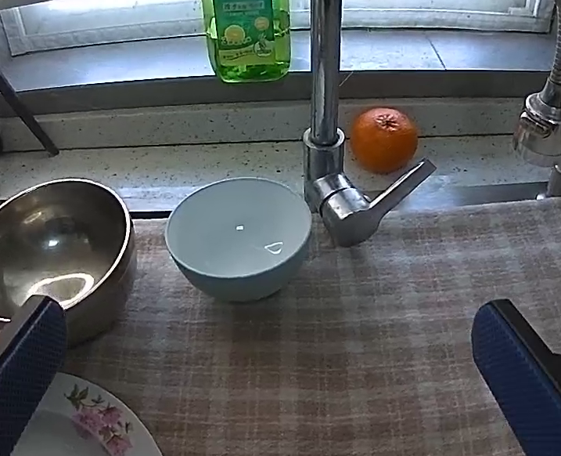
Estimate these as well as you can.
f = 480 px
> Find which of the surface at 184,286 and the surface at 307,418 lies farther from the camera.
The surface at 184,286.
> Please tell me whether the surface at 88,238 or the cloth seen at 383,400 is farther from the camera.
The surface at 88,238.
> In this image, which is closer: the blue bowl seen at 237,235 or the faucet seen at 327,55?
The faucet.
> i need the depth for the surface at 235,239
0.392 meters.
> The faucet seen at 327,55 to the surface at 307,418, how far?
0.261 meters.
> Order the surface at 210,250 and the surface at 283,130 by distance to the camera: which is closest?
The surface at 210,250.
